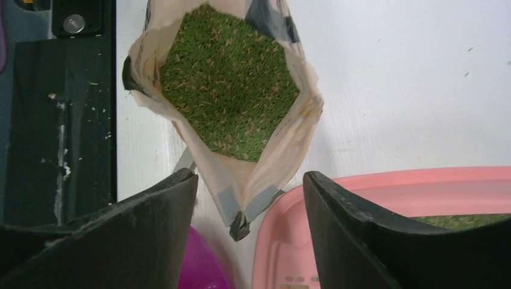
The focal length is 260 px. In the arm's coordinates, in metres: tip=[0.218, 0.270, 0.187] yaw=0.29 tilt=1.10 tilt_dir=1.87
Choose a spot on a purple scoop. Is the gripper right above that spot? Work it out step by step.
Purple scoop: pixel (203, 275)
Spot straight below the gripper: (253, 190)
Offset right in the picture ≈ -0.053 m
Offset up in the picture ≈ -0.091 m
Picture right, in the arm's axes = (cos(yaw), sin(yaw)) = (cos(0.29), sin(0.29)) = (0.958, 0.286)
Picture up, in the arm's axes = (-sin(yaw), cos(yaw)) = (-0.286, 0.958)
Move = offset right × picture right + offset up × picture up = -0.053 × (0.958, 0.286) + (-0.091) × (-0.286, 0.958) = (-0.025, -0.102) m
New position = tip + move = (0.218, 0.270) + (-0.025, -0.102) = (0.193, 0.168) m
Length of the move = √((-0.025)² + (-0.102)²) = 0.105 m
Lined up (within 0.02 m)? 0.105 ≥ 0.02, so no
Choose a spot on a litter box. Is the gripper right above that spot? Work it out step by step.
Litter box: pixel (463, 191)
Spot straight below the gripper: (253, 190)
Offset right in the picture ≈ 0.202 m
Offset up in the picture ≈ -0.004 m
Picture right, in the arm's axes = (cos(yaw), sin(yaw)) = (cos(0.29), sin(0.29)) = (0.958, 0.286)
Picture up, in the arm's axes = (-sin(yaw), cos(yaw)) = (-0.286, 0.958)
Move = offset right × picture right + offset up × picture up = 0.202 × (0.958, 0.286) + (-0.004) × (-0.286, 0.958) = (0.195, 0.054) m
New position = tip + move = (0.218, 0.270) + (0.195, 0.054) = (0.413, 0.324) m
Length of the move = √(0.195² + 0.054²) = 0.202 m
Lined up (within 0.02 m)? 0.202 ≥ 0.02, so no
